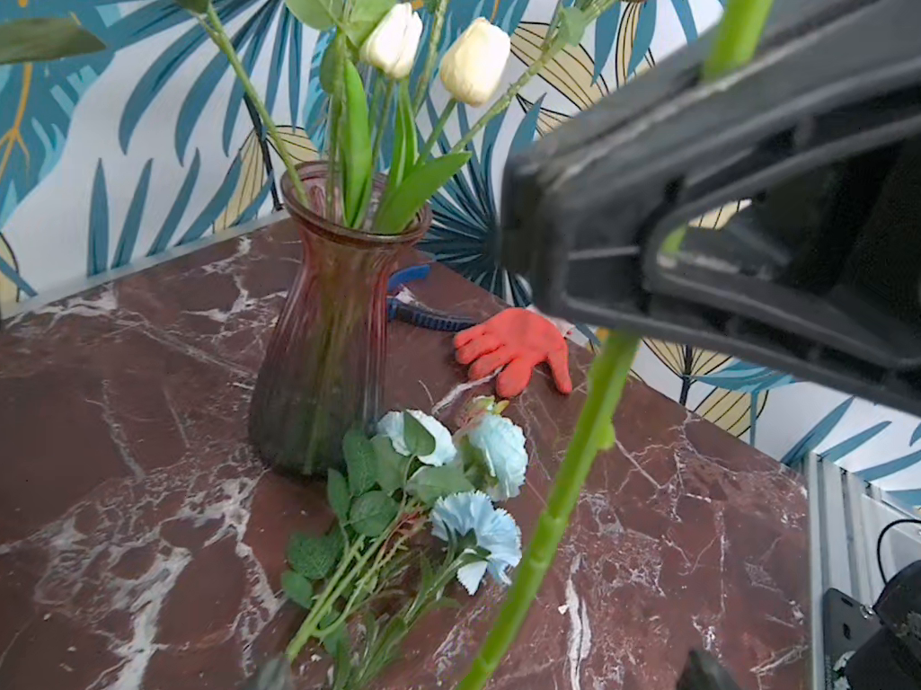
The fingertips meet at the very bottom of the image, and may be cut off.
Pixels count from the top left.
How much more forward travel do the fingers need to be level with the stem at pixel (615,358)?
Roughly 0.015 meters.
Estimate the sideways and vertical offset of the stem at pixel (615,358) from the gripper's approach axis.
The in-plane displacement from the gripper axis to the stem at pixel (615,358) amounts to 0.019 meters to the right and 0.045 meters up.
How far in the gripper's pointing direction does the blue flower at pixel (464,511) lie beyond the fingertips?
Approximately 0.272 meters.
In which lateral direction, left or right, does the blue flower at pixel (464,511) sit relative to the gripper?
From what I can see, left.
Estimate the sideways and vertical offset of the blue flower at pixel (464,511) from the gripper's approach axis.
Move 0.014 meters to the left and 0.216 meters down.
